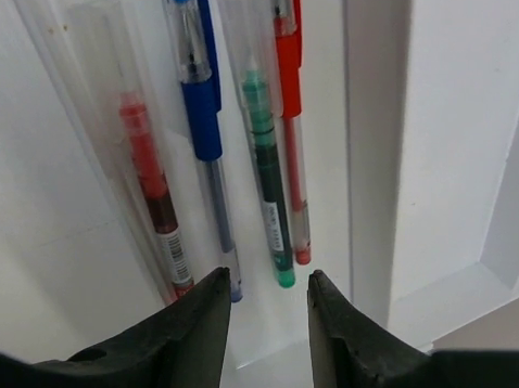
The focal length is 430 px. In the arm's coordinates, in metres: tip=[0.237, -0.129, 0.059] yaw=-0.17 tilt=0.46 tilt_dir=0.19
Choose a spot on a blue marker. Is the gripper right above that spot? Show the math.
Blue marker: pixel (205, 133)
Going straight down, the gripper lands at: (228, 208)
Error right in the image ≈ -0.006 m
Error up in the image ≈ 0.037 m
Image right, in the arm's axes = (cos(yaw), sin(yaw)) = (cos(-0.17), sin(-0.17)) = (0.986, -0.169)
Image up, in the arm's axes = (-sin(yaw), cos(yaw)) = (0.169, 0.986)
Move = error right * image right + error up * image up = -0.006 * (0.986, -0.169) + 0.037 * (0.169, 0.986) = (0.000, 0.037) m
Target = tip + move = (0.237, -0.129) + (0.000, 0.037) = (0.237, -0.092) m
Distance to move = sqrt(0.000^2 + 0.037^2) = 0.037 m
Lined up (within 0.02 m)? 0.037 >= 0.02, so no
